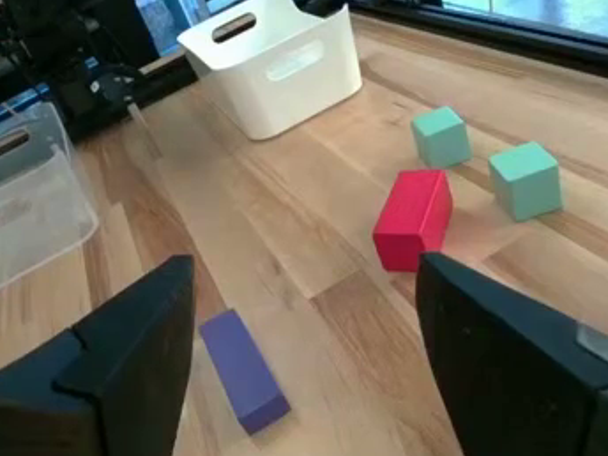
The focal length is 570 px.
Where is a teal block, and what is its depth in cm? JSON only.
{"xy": [524, 167], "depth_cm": 32.3}
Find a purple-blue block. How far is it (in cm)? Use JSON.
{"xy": [253, 391], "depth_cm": 28.3}
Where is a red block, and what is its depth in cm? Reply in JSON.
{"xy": [410, 228], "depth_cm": 31.7}
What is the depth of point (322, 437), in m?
0.266
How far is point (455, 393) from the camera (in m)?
0.089
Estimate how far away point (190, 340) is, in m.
0.098
